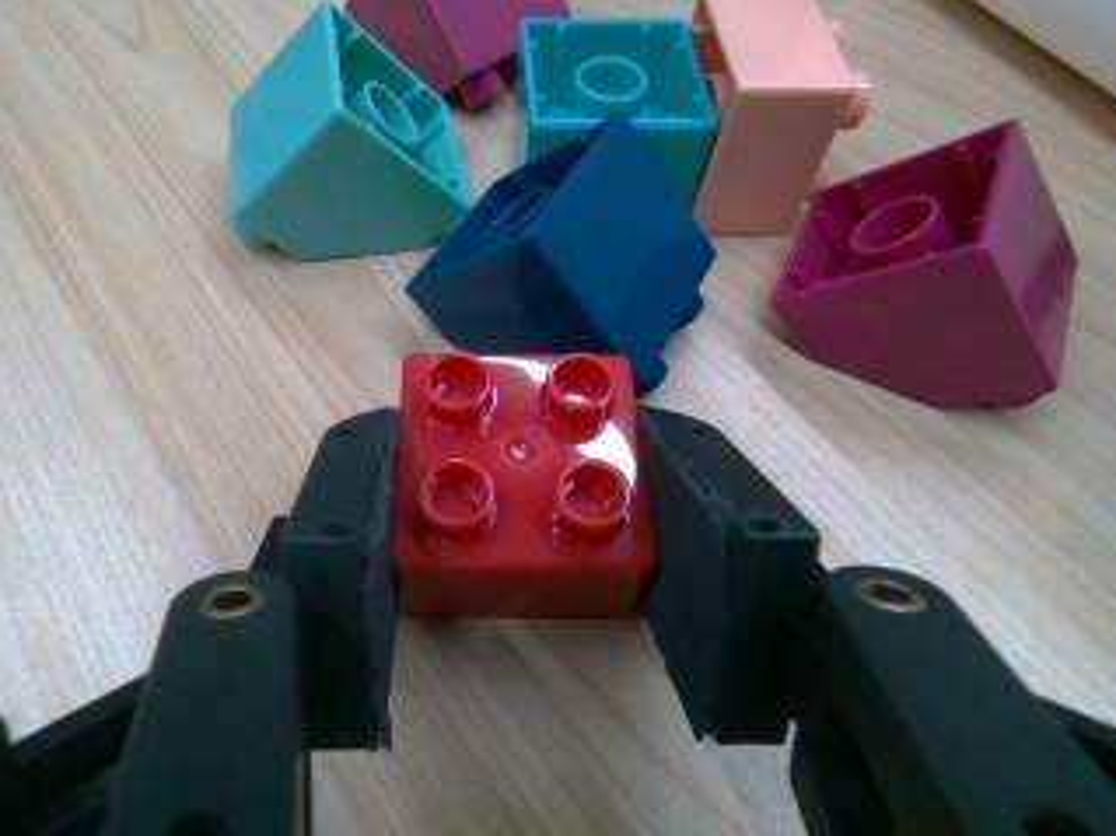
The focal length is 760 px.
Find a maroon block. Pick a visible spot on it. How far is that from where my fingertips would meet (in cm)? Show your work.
Where the fingertips would meet: at (513, 474), depth ≈ 11.2 cm
Maroon block: at (925, 281), depth ≈ 10.6 cm
Forward = object depth − fingertip depth = 10.6 − 11.2 = -0.6 cm
Right of the fingertips ≈ 5.8 cm
Down from the fingertips ≈ -2.8 cm
Straight-line distance = √(forward² + right² + down²) = √((-0.6)² + 5.8² + (-2.8)²) = 6.5 cm
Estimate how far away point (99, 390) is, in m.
0.124
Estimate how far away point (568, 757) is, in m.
0.095
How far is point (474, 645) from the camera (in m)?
0.103
